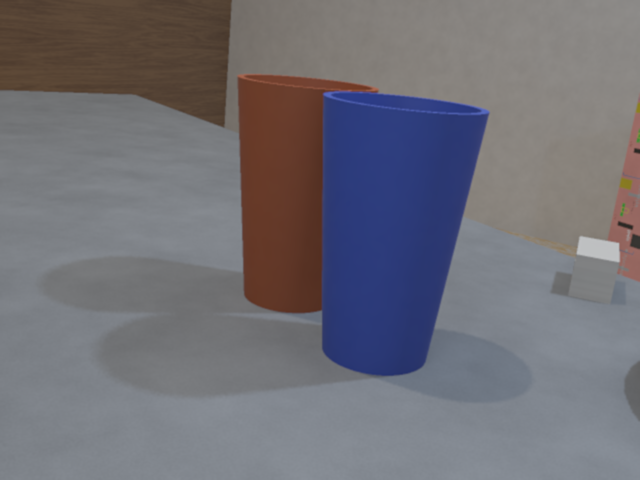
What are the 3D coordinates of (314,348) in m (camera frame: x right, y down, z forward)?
(-0.002, 0.048, 0.312)

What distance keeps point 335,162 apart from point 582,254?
7.84 inches

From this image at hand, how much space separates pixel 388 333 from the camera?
28.6 cm

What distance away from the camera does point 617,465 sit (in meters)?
0.246

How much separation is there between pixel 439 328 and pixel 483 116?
0.120m

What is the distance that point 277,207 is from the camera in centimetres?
32.9

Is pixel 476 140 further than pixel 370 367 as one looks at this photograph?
No

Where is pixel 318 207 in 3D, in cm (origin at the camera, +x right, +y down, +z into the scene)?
(-0.1, -1.5, 33.0)

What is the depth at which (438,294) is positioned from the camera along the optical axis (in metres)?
0.292

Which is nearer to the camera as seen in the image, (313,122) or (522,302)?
(313,122)

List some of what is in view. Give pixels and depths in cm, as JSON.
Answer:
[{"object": "block", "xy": [595, 270], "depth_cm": 40.5}]

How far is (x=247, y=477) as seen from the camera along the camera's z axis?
0.219 meters

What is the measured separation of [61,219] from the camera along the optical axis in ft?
1.517

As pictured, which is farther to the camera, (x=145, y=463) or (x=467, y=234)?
(x=467, y=234)

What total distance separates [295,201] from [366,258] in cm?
6.3

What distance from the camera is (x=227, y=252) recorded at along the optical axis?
0.430m

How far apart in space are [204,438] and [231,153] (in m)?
0.540

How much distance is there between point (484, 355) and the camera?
32.2 centimetres
